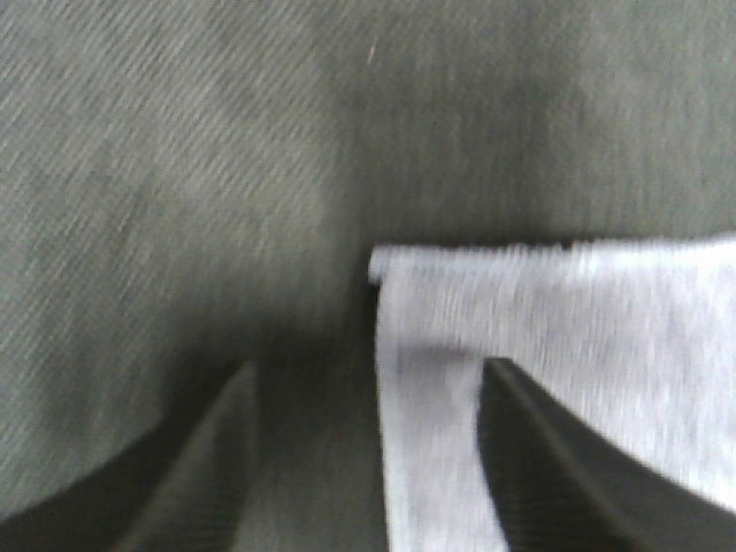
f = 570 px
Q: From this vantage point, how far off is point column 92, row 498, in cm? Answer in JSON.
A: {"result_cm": 7.0}
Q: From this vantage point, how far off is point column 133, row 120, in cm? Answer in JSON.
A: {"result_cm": 13.1}
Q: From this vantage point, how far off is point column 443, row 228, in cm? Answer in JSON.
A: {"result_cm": 13.4}
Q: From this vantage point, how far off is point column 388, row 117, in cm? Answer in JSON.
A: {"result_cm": 13.4}
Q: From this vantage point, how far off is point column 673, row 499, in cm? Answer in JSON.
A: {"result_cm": 7.0}
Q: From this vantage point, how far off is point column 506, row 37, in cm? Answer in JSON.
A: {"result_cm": 13.5}
